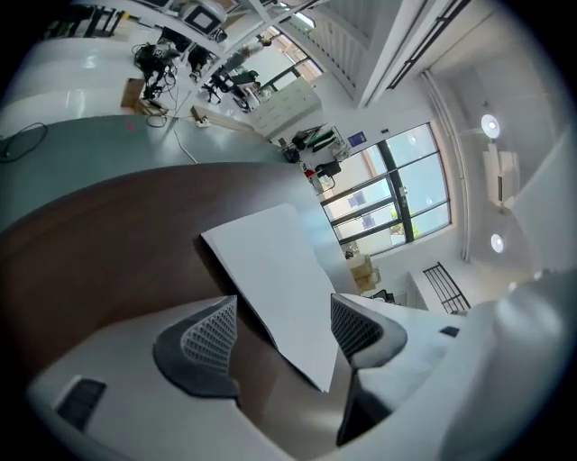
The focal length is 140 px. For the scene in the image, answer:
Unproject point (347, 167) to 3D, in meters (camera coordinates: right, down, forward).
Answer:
(1.809, -1.881, 3.634)

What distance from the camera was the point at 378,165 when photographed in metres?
3.346

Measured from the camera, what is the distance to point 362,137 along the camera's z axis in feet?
9.694

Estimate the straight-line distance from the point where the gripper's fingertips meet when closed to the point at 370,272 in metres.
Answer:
4.616

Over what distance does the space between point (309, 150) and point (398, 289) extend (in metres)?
6.152

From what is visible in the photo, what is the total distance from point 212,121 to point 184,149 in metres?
1.072

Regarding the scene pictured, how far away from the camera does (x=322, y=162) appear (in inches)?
133.11

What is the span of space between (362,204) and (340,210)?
756 mm

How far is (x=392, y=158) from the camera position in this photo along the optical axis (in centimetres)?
310.0

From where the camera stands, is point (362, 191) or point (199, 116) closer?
point (199, 116)

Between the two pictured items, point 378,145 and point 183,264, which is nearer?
point 183,264

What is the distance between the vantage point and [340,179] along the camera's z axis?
3.860 m

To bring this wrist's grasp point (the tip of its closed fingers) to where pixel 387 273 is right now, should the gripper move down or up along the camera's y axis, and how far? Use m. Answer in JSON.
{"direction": "down", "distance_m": 1.571}

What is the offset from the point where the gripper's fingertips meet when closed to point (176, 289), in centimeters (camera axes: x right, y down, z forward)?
(-14.1, 1.9, 2.0)

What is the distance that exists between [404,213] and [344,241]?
7.388ft

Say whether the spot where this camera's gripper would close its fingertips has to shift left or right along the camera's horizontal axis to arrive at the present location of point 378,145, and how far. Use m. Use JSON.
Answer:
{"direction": "right", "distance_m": 2.603}

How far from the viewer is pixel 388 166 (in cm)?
324.7

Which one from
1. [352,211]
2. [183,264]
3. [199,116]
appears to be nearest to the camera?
[183,264]

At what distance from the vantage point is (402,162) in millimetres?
3058

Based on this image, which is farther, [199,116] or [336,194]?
[336,194]

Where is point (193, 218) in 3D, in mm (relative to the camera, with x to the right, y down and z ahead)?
(-131, -17, 170)

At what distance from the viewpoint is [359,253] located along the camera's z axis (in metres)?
4.673

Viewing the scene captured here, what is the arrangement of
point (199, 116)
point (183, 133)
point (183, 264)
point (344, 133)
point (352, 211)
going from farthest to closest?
1. point (352, 211)
2. point (344, 133)
3. point (199, 116)
4. point (183, 133)
5. point (183, 264)

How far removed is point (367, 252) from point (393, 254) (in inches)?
36.71

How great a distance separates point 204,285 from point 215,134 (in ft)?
6.035

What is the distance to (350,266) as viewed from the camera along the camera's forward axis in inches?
153.17

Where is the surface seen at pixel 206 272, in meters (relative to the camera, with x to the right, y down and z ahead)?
(-0.109, 0.057, 0.164)
